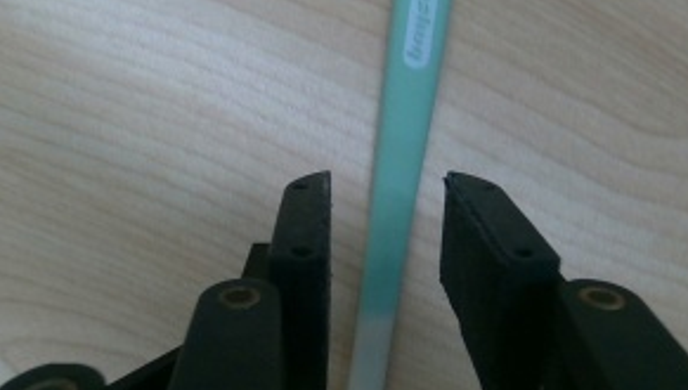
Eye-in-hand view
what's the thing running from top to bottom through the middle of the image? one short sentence It's a long, thin teal-green strip or handle with a pale label near the top and a paler lower end.
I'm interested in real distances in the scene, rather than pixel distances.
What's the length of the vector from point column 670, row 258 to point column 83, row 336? 6.4 in
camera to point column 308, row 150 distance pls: 5.5 in
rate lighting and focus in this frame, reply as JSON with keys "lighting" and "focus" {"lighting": "dim, with a soft bright patch at upper left", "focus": "slightly soft"}
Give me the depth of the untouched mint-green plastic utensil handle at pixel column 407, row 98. 5.4 in
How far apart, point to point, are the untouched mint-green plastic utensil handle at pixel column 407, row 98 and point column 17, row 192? 4.2 in
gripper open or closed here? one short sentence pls The gripper is open, with a clear gap between its two black fingers.
